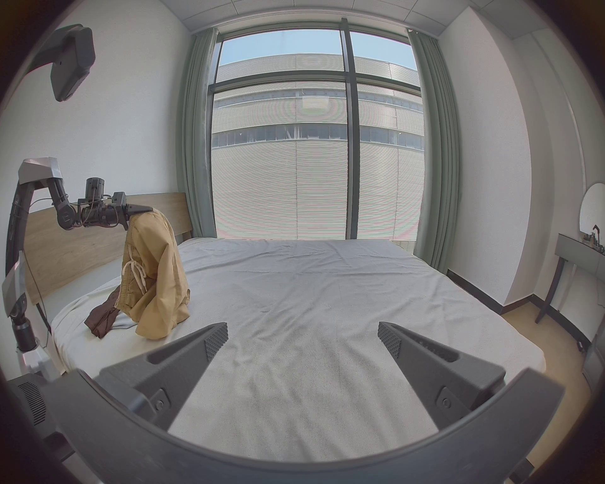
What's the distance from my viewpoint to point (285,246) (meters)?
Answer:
approx. 1.265 meters
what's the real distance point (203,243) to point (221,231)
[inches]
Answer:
approx. 11.5 inches
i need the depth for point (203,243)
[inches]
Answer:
approx. 53.1 inches
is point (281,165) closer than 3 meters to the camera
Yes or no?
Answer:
yes
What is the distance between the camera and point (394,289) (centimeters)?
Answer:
approx. 64.0 centimeters
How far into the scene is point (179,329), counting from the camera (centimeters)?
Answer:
approx. 41.6 centimeters
